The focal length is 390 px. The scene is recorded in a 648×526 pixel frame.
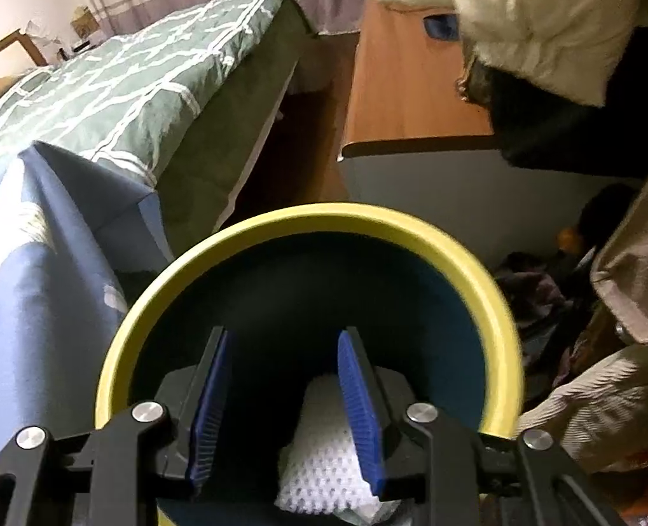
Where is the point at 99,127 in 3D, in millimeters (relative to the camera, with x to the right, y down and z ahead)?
(-540, -328, 794)

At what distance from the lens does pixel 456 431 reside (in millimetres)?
73

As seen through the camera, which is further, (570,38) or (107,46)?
(107,46)

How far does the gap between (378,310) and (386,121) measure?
35.5 cm

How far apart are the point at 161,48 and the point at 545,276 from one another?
1453 millimetres

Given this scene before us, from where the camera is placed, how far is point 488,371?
174mm

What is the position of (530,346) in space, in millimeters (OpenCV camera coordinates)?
(301, 122, 501)

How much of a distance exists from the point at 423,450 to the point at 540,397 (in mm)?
511

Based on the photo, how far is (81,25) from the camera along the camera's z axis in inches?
95.43

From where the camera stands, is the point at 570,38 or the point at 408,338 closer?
the point at 570,38

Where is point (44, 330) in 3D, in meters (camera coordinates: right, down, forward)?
(-0.171, 0.045, 0.194)

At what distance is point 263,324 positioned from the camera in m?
0.296

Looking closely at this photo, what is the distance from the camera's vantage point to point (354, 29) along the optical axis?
2.398 m

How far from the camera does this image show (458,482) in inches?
2.33

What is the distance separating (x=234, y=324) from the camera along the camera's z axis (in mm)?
285

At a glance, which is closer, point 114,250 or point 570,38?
point 570,38

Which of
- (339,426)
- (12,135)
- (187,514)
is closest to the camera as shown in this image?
(187,514)

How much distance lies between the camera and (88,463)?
0.199 ft

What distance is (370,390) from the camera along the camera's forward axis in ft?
0.289

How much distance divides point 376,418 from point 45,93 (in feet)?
7.086

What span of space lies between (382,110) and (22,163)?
49.8cm

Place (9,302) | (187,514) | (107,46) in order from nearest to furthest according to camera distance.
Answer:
(187,514), (9,302), (107,46)

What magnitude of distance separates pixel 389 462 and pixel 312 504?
0.264 metres
